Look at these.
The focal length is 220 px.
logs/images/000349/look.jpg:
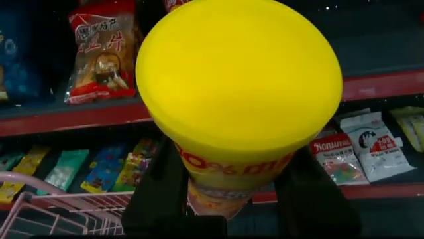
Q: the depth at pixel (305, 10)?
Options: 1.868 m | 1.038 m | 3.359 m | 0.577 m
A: 0.577 m
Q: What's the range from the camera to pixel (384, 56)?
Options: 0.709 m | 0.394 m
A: 0.394 m
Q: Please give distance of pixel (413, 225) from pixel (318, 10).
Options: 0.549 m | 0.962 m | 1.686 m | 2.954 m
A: 0.962 m
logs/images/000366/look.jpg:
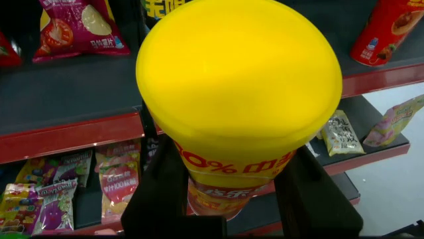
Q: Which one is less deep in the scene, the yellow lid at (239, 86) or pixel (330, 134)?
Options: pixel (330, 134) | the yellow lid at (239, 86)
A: the yellow lid at (239, 86)
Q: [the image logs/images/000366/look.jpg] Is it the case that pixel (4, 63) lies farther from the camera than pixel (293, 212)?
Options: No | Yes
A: Yes
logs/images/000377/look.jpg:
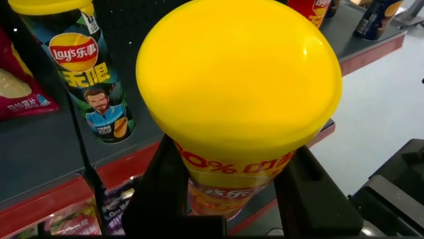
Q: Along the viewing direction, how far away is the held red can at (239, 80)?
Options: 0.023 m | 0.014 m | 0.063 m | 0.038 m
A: 0.063 m
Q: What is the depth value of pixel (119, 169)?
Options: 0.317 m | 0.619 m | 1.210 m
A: 0.317 m
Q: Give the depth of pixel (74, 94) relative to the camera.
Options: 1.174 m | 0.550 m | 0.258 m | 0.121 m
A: 0.258 m
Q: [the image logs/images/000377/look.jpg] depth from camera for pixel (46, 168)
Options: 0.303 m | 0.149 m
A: 0.303 m
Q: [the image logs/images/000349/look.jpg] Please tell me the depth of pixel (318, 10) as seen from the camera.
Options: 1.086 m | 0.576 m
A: 0.576 m
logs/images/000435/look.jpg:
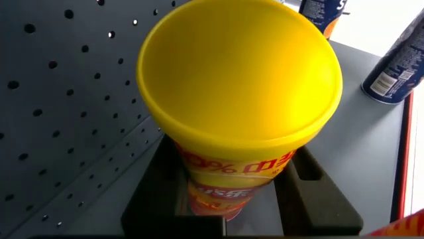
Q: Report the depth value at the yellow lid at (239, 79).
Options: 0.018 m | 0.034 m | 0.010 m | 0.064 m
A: 0.064 m
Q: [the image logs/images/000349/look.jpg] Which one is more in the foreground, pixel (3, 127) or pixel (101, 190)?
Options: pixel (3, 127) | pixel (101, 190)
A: pixel (3, 127)
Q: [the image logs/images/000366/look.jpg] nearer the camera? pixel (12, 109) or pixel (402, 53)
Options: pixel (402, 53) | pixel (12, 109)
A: pixel (12, 109)
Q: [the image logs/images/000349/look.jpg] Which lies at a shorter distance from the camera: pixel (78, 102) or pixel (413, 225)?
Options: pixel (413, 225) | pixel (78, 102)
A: pixel (78, 102)
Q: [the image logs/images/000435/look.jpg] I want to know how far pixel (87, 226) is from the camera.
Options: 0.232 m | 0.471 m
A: 0.232 m
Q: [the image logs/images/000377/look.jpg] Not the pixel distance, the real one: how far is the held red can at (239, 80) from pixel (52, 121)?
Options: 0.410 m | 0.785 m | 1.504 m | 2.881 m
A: 0.410 m
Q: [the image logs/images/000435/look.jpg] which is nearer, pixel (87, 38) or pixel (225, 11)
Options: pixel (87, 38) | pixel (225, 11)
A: pixel (225, 11)
